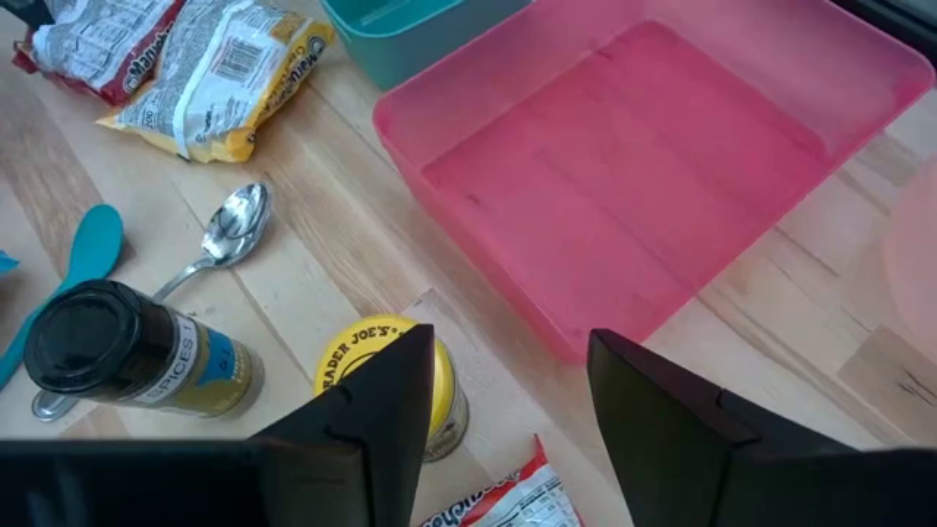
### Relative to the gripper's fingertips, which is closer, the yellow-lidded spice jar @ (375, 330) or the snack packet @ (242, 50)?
yellow-lidded spice jar

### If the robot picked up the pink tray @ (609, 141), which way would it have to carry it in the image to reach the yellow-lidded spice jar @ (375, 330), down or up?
down

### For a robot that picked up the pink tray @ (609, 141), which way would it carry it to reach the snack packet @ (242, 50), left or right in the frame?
left

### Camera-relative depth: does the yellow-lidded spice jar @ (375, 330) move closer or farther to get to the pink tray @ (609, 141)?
farther

